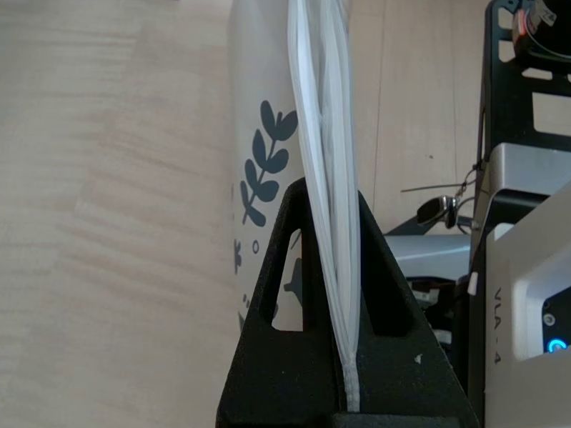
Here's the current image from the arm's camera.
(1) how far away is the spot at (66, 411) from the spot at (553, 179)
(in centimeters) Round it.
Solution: 43
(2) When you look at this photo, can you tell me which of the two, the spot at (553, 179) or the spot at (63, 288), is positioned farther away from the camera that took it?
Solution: spot at (553, 179)
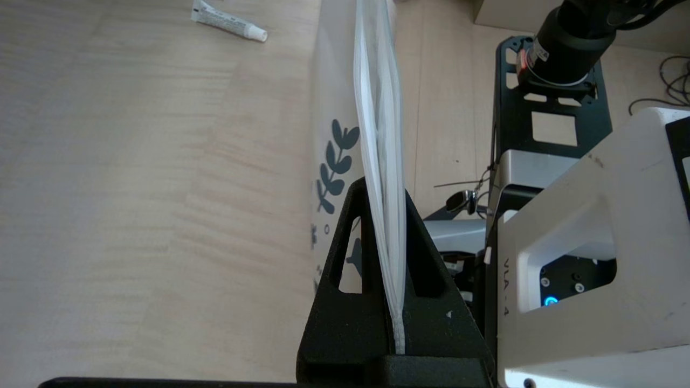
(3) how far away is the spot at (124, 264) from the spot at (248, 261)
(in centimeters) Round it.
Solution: 8
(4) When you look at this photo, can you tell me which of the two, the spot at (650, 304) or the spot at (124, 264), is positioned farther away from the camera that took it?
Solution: spot at (124, 264)
